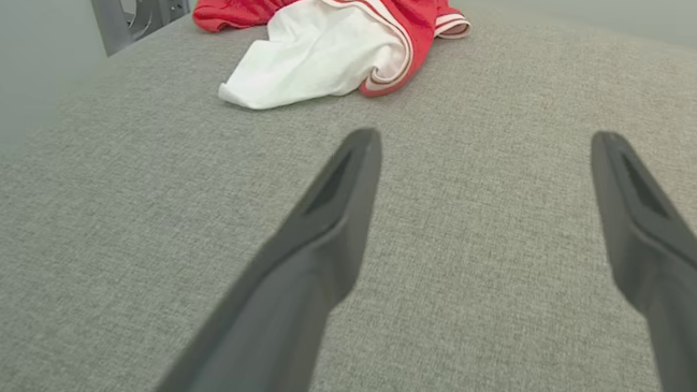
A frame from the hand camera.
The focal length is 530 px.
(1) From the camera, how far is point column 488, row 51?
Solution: 381 mm
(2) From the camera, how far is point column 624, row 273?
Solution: 80 mm
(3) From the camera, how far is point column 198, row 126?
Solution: 320 mm
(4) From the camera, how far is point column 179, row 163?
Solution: 297 mm
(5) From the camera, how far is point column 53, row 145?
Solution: 318 mm
